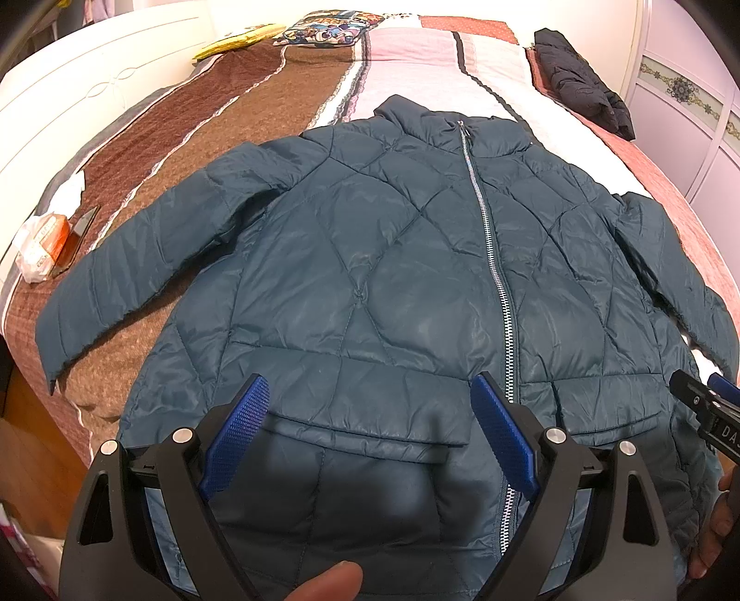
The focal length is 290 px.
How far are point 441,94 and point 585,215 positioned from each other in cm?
46.3

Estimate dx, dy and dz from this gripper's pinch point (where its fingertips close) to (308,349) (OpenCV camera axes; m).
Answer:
(-0.039, -0.005, 0.050)

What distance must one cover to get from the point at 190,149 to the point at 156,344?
40.8cm

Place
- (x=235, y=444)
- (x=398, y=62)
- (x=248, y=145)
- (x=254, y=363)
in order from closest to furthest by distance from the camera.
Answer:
(x=235, y=444)
(x=254, y=363)
(x=248, y=145)
(x=398, y=62)

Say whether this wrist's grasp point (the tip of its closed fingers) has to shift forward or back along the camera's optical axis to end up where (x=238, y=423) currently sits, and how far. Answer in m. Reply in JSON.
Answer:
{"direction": "back", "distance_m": 0.044}

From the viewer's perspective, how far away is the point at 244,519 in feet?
0.370

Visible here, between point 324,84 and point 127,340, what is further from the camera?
point 324,84

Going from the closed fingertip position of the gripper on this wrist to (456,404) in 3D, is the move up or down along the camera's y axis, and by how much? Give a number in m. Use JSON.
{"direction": "down", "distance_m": 0.026}

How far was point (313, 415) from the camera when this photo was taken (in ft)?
0.482

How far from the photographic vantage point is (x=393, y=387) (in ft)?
0.533

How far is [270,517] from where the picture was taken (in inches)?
4.58

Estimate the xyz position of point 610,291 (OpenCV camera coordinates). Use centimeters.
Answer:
(24.9, -1.3, 21.5)

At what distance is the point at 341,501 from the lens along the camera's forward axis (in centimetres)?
12.6

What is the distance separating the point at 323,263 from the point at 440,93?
587mm

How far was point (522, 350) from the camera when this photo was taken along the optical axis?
0.611 ft

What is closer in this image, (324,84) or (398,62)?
(324,84)

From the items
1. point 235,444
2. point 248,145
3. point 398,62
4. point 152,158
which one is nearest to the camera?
point 235,444

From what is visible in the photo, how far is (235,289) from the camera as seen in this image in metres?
0.208

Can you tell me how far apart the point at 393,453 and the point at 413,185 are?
252 mm

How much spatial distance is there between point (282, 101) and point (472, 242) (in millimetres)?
557

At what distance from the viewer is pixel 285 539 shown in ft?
0.361

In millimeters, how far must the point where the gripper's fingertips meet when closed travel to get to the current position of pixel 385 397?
35

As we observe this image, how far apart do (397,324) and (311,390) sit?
7.2 cm

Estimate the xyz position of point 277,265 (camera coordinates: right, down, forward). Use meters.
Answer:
(-0.074, -0.031, 0.219)

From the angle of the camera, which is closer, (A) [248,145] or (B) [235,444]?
(B) [235,444]

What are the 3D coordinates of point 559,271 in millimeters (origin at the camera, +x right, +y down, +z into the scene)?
(180, -31, 224)

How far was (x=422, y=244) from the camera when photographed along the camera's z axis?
0.767 feet
